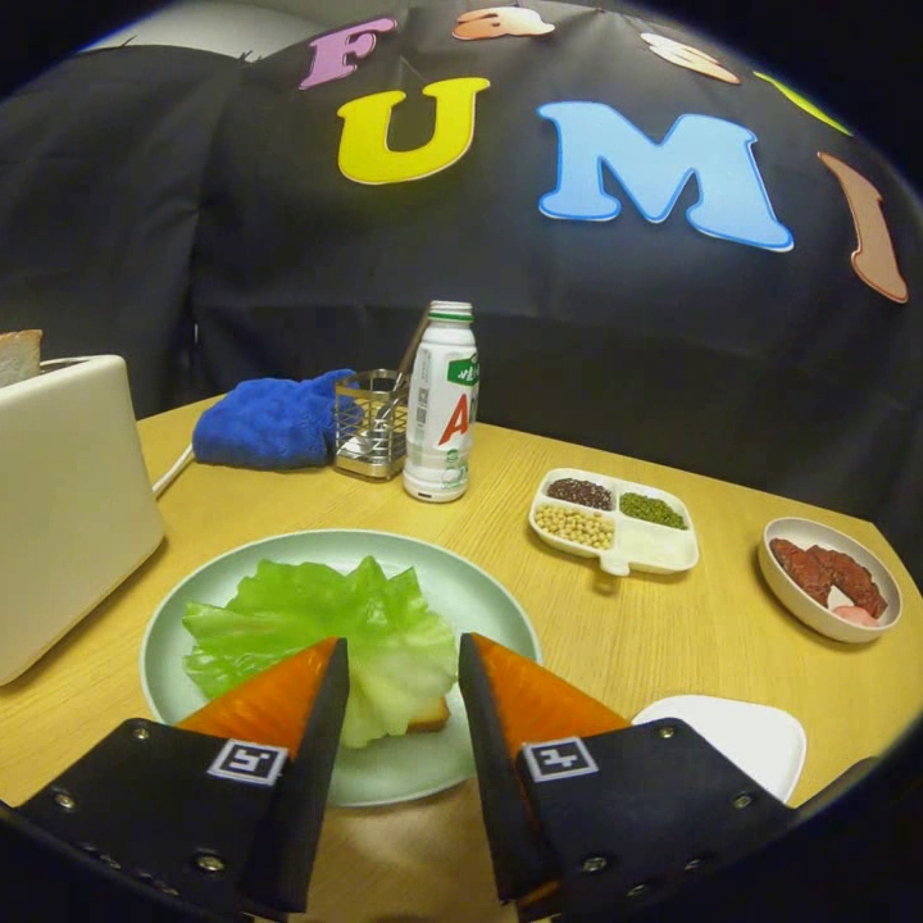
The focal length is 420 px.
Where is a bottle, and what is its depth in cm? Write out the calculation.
Pixel: (440, 404)
Opposite edges: (407, 400), (476, 404)
Span in the image = √((476 - 407)² + (404 - 400)²) = 69 px
True span ≈ 6.1 cm
Distance = focal length · true span / span in the image = 420 · 6.1 / 69 = 37.1 cm
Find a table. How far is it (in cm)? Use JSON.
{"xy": [244, 513], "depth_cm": 36.2}
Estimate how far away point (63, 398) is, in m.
0.17
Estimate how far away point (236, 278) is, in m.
0.77
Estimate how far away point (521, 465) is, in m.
0.49
